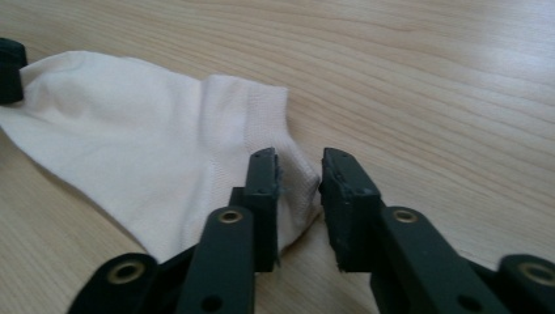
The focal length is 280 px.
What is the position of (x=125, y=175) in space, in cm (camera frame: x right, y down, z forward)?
(-6.8, 0.8, 12.8)

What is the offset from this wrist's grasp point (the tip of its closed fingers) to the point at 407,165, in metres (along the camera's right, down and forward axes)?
(0.047, -0.005, 0.009)

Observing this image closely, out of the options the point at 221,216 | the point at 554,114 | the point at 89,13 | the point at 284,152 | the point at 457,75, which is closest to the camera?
the point at 221,216

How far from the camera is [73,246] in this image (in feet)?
0.436

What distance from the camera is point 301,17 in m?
0.189

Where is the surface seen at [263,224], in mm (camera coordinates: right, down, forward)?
(-3, 17, 73)

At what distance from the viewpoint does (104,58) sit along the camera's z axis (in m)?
0.176

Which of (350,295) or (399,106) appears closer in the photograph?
(350,295)

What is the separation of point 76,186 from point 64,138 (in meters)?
0.037

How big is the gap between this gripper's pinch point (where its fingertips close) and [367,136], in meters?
0.044

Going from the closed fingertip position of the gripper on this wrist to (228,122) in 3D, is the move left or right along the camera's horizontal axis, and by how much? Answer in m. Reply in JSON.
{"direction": "left", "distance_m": 0.030}

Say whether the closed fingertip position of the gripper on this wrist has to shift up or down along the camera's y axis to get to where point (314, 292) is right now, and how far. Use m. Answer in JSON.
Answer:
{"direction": "down", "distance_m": 0.041}

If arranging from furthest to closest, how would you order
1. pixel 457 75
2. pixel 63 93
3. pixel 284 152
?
pixel 63 93 > pixel 457 75 > pixel 284 152

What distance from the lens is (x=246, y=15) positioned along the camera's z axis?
203 millimetres

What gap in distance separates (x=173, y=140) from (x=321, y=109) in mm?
75

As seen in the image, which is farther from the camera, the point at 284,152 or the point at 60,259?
the point at 60,259

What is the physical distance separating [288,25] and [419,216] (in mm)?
158

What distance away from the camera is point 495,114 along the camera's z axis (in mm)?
126

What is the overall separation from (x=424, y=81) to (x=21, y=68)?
23.4 cm

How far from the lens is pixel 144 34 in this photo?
0.216m

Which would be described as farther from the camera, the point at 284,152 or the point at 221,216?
the point at 284,152

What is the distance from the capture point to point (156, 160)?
13.0cm

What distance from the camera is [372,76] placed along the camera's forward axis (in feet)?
0.495

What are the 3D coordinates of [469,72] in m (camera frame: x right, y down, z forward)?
(0.096, -0.043, 0.140)

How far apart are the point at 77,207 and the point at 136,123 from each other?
0.169 ft

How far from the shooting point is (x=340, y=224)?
78 mm

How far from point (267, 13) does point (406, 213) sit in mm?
176
